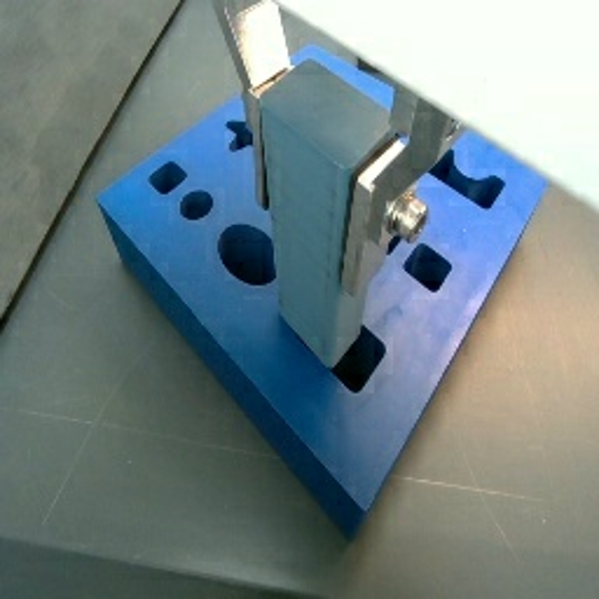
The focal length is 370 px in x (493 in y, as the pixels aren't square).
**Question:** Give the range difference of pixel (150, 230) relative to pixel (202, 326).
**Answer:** Roughly 32 mm

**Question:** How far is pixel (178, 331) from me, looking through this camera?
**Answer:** Roughly 262 mm

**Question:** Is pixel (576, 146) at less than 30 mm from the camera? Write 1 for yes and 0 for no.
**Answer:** 0

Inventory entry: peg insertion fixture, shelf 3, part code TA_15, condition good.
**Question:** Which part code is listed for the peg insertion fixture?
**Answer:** The part code listed is TA_15.

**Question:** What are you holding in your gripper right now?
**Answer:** I'm holding a grey rectangular block between two metal fingers.

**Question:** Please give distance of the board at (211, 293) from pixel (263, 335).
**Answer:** Roughly 38 mm

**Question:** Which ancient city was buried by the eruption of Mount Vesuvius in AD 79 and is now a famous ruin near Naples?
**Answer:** Pompeii

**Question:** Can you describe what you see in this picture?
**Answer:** A gripper with metal fingers holds an upright rectangular block over a thick board with variously shaped holes, which rests on a scratched surface.

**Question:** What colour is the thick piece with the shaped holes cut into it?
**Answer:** It is blue.

